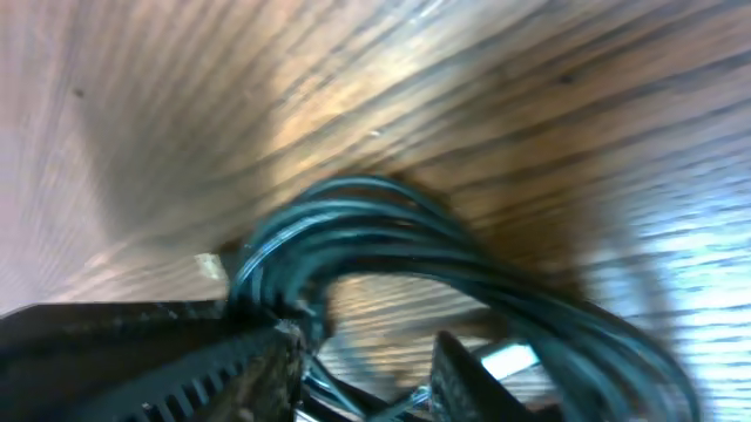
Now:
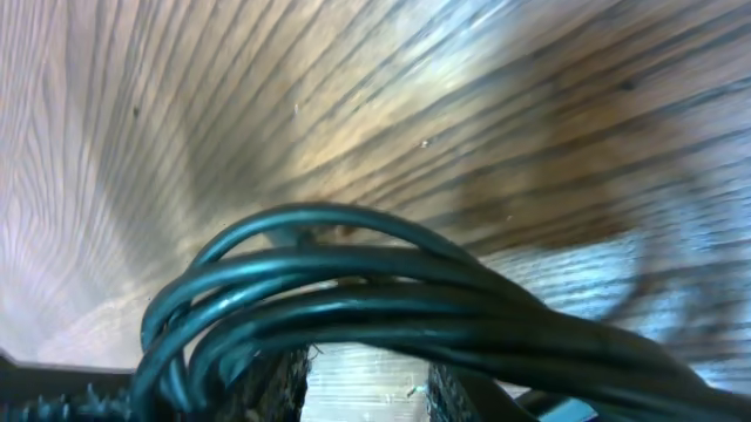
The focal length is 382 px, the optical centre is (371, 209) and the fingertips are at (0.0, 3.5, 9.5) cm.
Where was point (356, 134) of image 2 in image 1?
[307, 122]
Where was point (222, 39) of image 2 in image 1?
[170, 18]
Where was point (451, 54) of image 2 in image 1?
[400, 42]
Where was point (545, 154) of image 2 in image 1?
[491, 144]
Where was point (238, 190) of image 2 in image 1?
[189, 179]
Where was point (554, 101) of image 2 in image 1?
[500, 92]
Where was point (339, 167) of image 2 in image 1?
[290, 156]
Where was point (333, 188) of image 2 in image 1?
[285, 177]
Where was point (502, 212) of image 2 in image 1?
[449, 204]
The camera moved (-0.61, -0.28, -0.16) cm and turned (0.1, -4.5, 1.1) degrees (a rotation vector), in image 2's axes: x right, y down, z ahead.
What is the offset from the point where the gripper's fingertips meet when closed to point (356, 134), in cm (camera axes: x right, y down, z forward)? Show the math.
Match in image 1: (307, 122)
Lens distortion: small
Without the rotation = (307, 122) rotated by (-0.1, 4.5, -1.1) degrees = (336, 125)
Disparity in x = 336 - 356 = -20 px
Pixels from centre = 336 - 371 = -35 px
Depth = (focal length × move right - pixels from centre × move ahead) / disparity = (382 × (-0.61) - (-35) × (-0.16)) / (-20) = (-233.02 - 5.6) / (-20) = -238.62 / (-20) = 11.9 cm
Right of the camera = (x - centre x) × depth / focal length = (356 - 371) × 11.9 / 382 = -0.5 cm
Down from the camera = (y - centre y) × depth / focal length = (134 - 209) × 11.9 / 382 = -2.3 cm
Offset = (right, down, depth) - fingertips = (-0.5, -2.3, 11.9) - (0.0, 3.5, 9.5) = (-0.5, -5.8, 2.4) cm
Between the fingers? no
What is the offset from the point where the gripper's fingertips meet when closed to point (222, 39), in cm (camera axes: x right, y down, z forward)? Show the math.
Match in image 1: (170, 18)
Lens distortion: small, but the parallax is too slight for a reliable depth
Depth ≈ 13.1 cm
Right of the camera = (x - centre x) × depth / focal length = (222 - 371) × 13.1 / 382 = -5.1 cm
Down from the camera = (y - centre y) × depth / focal length = (39 - 209) × 13.1 / 382 = -5.8 cm
Offset = (right, down, depth) - fingertips = (-5.1, -5.8, 13.1) - (0.0, 3.5, 9.5) = (-5.1, -9.3, 3.6) cm
Between the fingers? no
